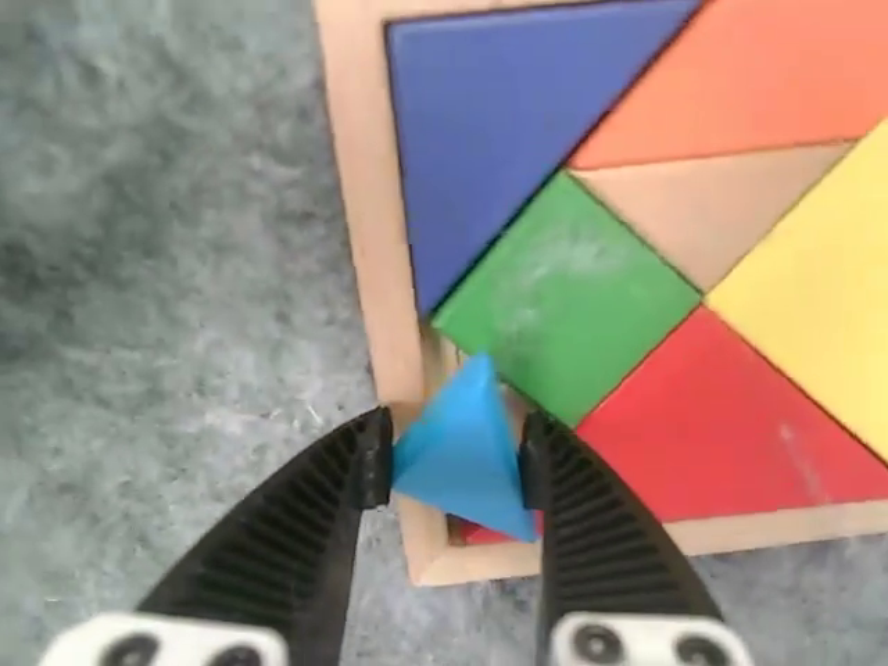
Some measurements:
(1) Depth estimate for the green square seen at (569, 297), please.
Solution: ~0.118m
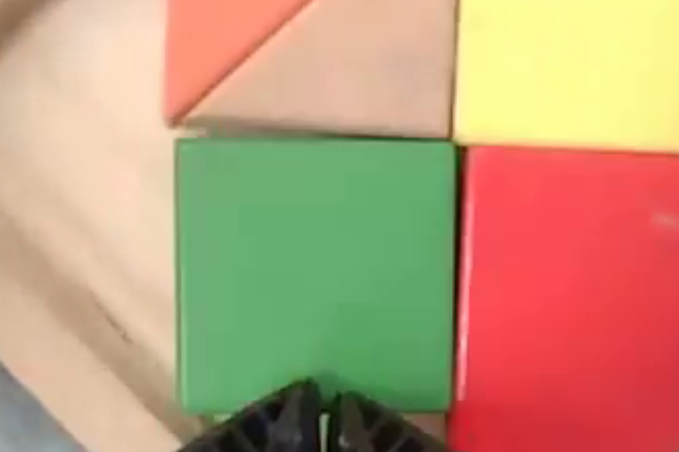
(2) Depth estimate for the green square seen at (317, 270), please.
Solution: ~0.124m
